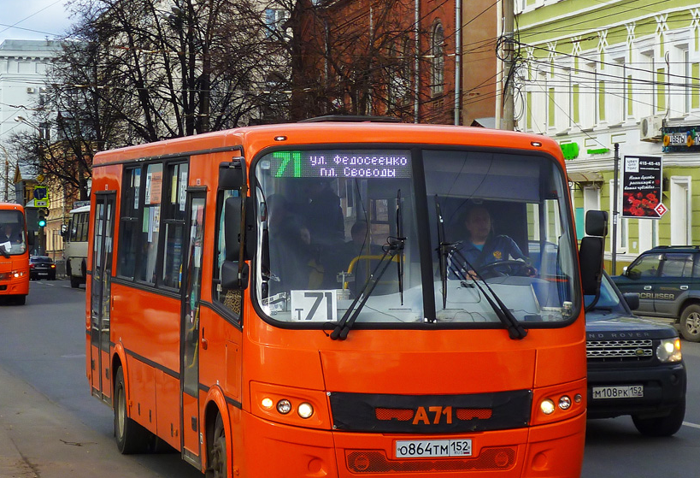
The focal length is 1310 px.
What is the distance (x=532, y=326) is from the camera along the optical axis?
7971 mm

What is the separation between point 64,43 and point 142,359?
45.7m

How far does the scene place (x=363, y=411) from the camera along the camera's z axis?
7.64 m

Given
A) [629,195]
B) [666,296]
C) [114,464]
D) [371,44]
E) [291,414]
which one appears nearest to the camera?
[291,414]

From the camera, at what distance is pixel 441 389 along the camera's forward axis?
7.69 m

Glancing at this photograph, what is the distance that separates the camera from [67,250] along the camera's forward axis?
56.3m

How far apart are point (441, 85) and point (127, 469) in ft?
113

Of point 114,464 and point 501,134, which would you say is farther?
point 114,464

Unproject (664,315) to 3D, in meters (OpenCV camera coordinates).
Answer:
(6.47, 1.56, 26.75)

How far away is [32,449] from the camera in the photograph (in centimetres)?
1182

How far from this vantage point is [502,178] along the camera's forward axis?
8.34m

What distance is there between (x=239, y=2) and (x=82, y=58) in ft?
28.1

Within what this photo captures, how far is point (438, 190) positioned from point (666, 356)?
4.73 meters

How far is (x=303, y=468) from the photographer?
766 cm

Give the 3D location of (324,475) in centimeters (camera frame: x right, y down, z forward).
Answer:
(-15, 138, 765)

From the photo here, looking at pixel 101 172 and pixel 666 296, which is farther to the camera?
pixel 666 296

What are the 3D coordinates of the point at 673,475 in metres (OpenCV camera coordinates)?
(2.53, 1.85, 10.21)

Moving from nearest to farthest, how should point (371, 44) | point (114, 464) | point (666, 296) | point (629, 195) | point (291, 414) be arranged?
1. point (291, 414)
2. point (114, 464)
3. point (666, 296)
4. point (629, 195)
5. point (371, 44)

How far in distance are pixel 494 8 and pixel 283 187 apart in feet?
139

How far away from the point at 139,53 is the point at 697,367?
3532 centimetres

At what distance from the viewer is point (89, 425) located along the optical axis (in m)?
13.7

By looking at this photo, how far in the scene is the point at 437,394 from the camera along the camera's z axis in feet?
25.2

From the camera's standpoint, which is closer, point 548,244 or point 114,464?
point 548,244
